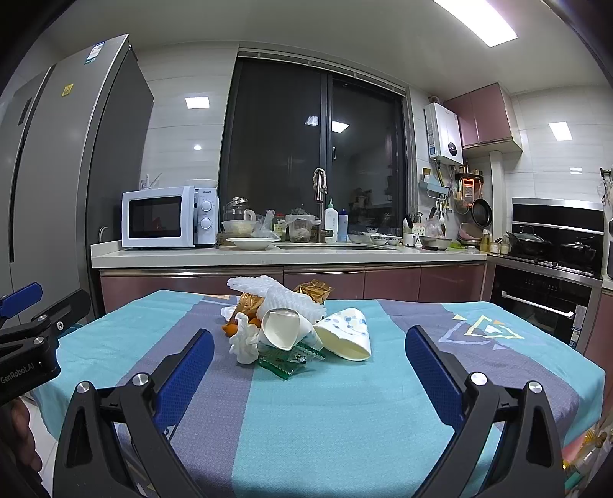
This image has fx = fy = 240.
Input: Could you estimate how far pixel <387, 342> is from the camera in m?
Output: It's 0.35 m away.
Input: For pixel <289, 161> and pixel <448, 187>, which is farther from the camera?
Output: pixel <448, 187>
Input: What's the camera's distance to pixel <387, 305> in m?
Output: Pixel <387, 305> sits about 0.51 m away.
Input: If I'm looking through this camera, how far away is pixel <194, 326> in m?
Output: 0.38 m, roughly.
